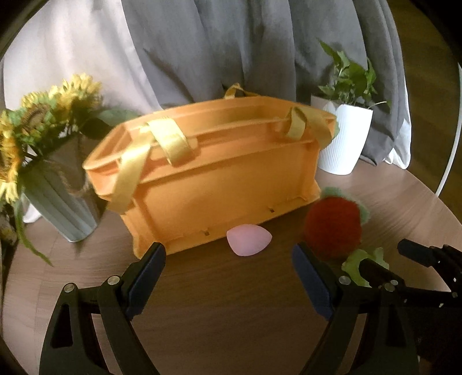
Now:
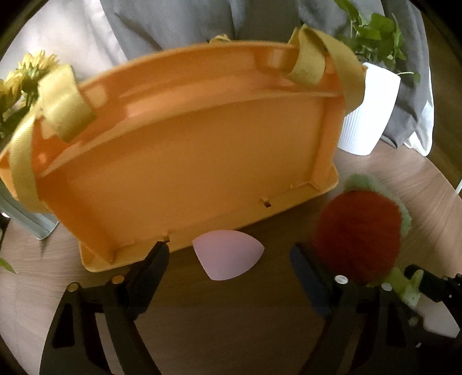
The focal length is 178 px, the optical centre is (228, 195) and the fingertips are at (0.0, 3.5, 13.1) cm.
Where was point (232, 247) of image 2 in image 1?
[252, 235]
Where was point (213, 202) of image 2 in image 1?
[238, 208]
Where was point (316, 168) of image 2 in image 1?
[304, 186]
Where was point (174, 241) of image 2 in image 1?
[211, 234]
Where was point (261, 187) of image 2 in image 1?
[268, 199]
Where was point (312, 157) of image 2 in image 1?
[301, 179]
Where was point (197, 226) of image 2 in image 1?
[226, 225]
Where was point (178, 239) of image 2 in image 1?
[213, 233]
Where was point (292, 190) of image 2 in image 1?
[288, 201]
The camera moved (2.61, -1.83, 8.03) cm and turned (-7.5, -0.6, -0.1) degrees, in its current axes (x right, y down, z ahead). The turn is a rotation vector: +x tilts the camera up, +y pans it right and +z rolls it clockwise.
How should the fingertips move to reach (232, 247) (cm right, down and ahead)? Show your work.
Match in image 1: (252, 235)
Lens distortion: small
Corrected for the turn = (252, 235) rotated by (7.5, 0.6, 0.1) degrees = (253, 211)
Disparity in y = 211 - 247 = -36 px
Pixels from centre = 211 - 195 = 16 px
Depth = (focal length · move down - pixels from centre · move ahead) / disparity = (178 · (-1.83) - 16 · 8.03) / (-36) = (-325.74 - 128.48) / (-36) = -454.22 / (-36) = 12.6 cm
Right of the camera = (x - centre x) · depth / focal length = (232 - 228) · 12.6 / 178 = 0.3 cm
Down from the camera = (y - centre y) · depth / focal length = (247 - 195) · 12.6 / 178 = 3.7 cm
Offset = (right, down, depth) - fingertips = (0.3, 3.7, 12.6) - (0.0, 3.5, 13.1) = (0.3, 0.2, -0.5) cm
Between the fingers? yes
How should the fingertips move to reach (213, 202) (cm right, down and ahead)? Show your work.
Match in image 1: (238, 208)
Lens distortion: small
Corrected for the turn = (238, 208) rotated by (7.5, 0.6, 0.1) degrees = (240, 185)
Disparity in x = 240 - 213 = 27 px
Pixels from centre = 240 - 228 = 12 px
Depth = (focal length · move right - pixels from centre · move ahead) / disparity = (178 · 2.61 - 12 · 8.03) / 27 = (464.58 - 96.36) / 27 = 368.22 / 27 = 13.6 cm
Right of the camera = (x - centre x) · depth / focal length = (213 - 228) · 13.6 / 178 = -1.1 cm
Down from the camera = (y - centre y) · depth / focal length = (202 - 195) · 13.6 / 178 = 0.5 cm
Offset = (right, down, depth) - fingertips = (-1.1, 0.5, 13.6) - (0.0, 3.5, 13.1) = (-1.1, -3.0, 0.5) cm
Between the fingers? no
